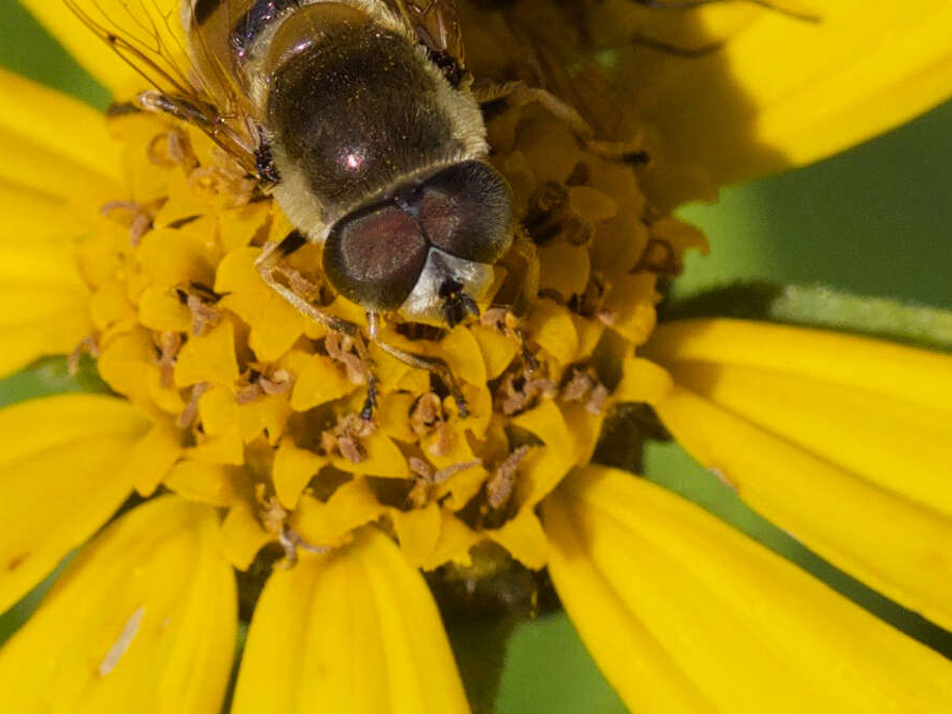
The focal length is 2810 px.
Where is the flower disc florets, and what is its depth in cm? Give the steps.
Location: (310, 379)
Endpoints: (94, 355), (643, 341)
Size in the image = sqrt((643 - 94)^2 + (355 - 341)^2) = 549 px
Actual size ≈ 1.3 cm
Depth = focal length * actual size / size in the image = 2810 * 1.3 / 549 = 6.7 cm
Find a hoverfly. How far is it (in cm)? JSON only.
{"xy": [318, 58], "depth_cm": 6.7}
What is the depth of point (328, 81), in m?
0.07
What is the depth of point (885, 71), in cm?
7.1
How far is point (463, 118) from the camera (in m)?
0.07
